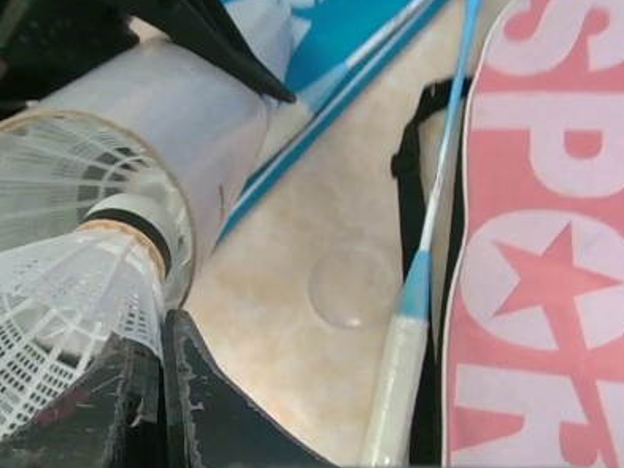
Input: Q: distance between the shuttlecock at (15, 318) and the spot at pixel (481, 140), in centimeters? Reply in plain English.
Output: The spot at pixel (481, 140) lies at a distance from the shuttlecock at (15, 318) of about 42.3 centimeters.
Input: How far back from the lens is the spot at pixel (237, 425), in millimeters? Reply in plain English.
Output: The z-distance from the camera to the spot at pixel (237, 425) is 83 millimeters.
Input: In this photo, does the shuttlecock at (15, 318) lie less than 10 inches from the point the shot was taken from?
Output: yes
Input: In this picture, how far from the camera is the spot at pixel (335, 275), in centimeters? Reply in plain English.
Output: In camera coordinates, the spot at pixel (335, 275) has a depth of 51.3 centimeters.
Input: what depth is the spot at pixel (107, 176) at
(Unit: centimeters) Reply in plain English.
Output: The spot at pixel (107, 176) has a depth from the camera of 18.0 centimeters.
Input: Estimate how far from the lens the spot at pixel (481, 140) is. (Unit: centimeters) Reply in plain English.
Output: From the lens, the spot at pixel (481, 140) is about 50.3 centimeters away.
